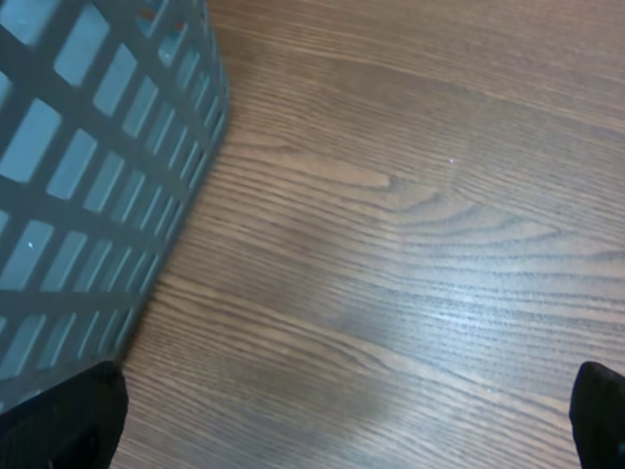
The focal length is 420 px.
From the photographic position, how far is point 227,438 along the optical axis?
295 millimetres

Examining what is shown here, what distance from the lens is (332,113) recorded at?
1.094ft

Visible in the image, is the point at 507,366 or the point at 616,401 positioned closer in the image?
the point at 616,401

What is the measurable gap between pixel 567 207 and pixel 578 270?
47 mm

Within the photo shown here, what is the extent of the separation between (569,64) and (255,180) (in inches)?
10.55

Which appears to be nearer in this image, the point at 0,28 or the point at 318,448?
the point at 0,28

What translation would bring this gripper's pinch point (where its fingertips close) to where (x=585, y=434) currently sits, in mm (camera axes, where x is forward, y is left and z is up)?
(-14, -49, -6)

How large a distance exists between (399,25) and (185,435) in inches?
13.91

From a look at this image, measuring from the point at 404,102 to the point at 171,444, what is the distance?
0.998 feet

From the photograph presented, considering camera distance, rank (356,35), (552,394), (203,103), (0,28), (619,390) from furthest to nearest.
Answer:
(356,35) > (552,394) > (203,103) > (0,28) > (619,390)

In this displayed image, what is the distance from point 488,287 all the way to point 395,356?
0.277ft

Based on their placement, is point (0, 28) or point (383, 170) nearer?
point (0, 28)

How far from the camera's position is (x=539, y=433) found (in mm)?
276

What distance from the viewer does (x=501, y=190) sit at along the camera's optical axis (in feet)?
1.018

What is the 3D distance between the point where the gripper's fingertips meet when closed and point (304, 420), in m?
0.219

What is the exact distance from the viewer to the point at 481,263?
30.1cm

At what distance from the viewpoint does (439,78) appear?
1.088 ft

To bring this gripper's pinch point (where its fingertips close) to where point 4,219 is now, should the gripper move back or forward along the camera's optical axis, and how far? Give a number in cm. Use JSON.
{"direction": "forward", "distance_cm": 4.8}

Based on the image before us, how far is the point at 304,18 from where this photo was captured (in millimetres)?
352

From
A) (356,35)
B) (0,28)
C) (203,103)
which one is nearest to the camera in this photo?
(0,28)

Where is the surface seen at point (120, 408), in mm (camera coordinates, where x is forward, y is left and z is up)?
(96, 42, -38)

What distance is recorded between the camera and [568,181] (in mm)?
307

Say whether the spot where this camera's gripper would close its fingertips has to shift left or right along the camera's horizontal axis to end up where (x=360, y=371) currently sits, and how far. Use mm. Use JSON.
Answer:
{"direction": "right", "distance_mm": 28}

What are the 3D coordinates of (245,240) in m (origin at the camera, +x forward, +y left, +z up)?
(0.320, 0.049, -0.004)

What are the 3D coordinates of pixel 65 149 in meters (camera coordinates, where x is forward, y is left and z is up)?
(0.157, 0.088, 0.030)

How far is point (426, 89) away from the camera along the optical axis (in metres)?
0.331

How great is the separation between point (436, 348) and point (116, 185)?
0.226 metres
